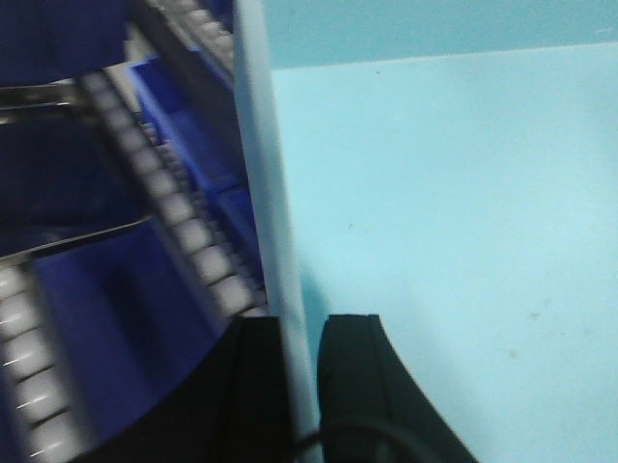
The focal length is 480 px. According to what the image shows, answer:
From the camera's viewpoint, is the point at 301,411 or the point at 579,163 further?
the point at 579,163

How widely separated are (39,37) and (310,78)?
38.8 cm

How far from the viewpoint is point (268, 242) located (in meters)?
0.121

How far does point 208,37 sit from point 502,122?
0.469 m

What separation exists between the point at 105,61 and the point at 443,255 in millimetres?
469

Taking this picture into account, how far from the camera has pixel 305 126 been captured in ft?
0.707

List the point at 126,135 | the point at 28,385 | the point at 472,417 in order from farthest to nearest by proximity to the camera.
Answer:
the point at 126,135
the point at 28,385
the point at 472,417

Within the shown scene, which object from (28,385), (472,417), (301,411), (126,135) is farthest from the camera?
(126,135)

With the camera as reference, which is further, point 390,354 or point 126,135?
point 126,135

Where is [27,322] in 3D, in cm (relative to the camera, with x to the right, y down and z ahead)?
(-22.5, 9.3, 40.3)

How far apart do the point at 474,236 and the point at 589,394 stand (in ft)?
0.251

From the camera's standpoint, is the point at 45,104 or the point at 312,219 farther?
the point at 45,104

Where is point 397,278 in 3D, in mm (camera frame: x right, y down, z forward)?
(41, 27, 196)

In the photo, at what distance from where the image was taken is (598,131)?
0.226 meters

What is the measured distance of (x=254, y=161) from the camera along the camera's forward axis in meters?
0.132

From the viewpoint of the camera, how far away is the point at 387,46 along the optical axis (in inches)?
8.63

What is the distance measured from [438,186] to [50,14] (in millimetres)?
436

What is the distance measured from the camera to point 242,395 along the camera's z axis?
0.088 m

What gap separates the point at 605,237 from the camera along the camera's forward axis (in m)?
0.216

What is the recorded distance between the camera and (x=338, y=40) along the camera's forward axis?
0.212 meters

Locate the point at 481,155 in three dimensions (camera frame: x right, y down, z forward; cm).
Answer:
(8.2, -2.5, 21.4)

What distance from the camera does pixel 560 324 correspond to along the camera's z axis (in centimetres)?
20.1

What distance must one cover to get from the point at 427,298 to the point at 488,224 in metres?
0.045
